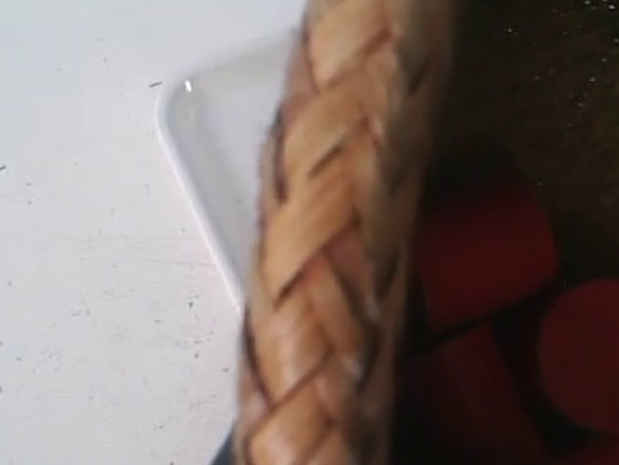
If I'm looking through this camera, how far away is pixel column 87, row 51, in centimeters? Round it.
about 41 centimeters
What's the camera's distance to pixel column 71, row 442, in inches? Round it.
about 14 inches
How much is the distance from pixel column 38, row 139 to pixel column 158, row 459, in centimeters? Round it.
about 16 centimeters
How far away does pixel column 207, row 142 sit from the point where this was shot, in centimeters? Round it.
about 40 centimeters
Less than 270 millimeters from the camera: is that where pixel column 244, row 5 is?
no
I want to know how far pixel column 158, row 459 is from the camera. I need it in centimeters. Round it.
about 35 centimeters
